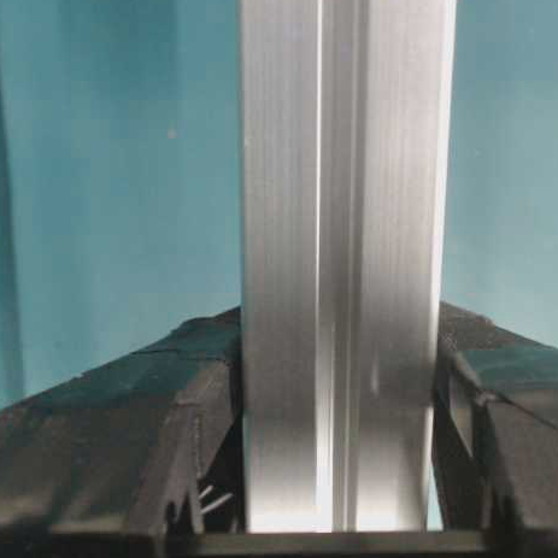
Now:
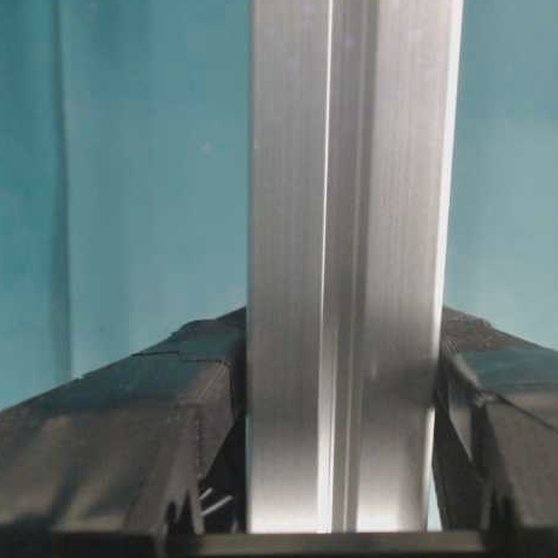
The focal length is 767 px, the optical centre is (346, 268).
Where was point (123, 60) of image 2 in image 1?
[71, 25]
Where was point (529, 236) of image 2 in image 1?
[555, 228]
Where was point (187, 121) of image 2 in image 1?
[149, 97]
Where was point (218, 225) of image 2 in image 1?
[190, 220]
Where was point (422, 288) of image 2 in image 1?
moved
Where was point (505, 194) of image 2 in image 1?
[527, 179]
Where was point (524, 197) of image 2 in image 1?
[549, 182]
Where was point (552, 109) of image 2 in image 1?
out of view
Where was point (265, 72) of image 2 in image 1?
moved
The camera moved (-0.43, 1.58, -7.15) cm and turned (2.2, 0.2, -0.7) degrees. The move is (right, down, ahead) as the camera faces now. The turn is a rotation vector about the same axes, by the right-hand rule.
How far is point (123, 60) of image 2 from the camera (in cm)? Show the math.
Match in image 1: (71, 25)
Lens distortion: small
With the camera's turn undone = (71, 25) rotated by (-2.2, -0.2, 0.7) degrees = (74, 53)
Shift in x = 74 − 123 = -49 px
Pixels from centre = 74 − 346 = -272 px
Depth = (focal length × move right − pixels from centre × move ahead) ÷ shift = (767 × (-0.43) − (-272) × (-7.15)) ÷ (-49) = (-329.81 − 1944.8) ÷ (-49) = -2274.61 ÷ (-49) = 46.4 cm
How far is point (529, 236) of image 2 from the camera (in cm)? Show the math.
Match in image 1: (555, 228)
Lens distortion: small
With the camera's turn undone = (555, 228) rotated by (-2.2, -0.2, 0.7) degrees = (552, 260)
Shift in y = 260 − 236 = 24 px
Pixels from centre = 260 − 268 = -8 px
Depth = (focal length × move down − pixels from centre × move ahead) ÷ shift = (767 × 1.58 − (-8) × (-7.15)) ÷ 24 = (1211.86 − 57.2) ÷ 24 = 1154.66 ÷ 24 = 48.1 cm
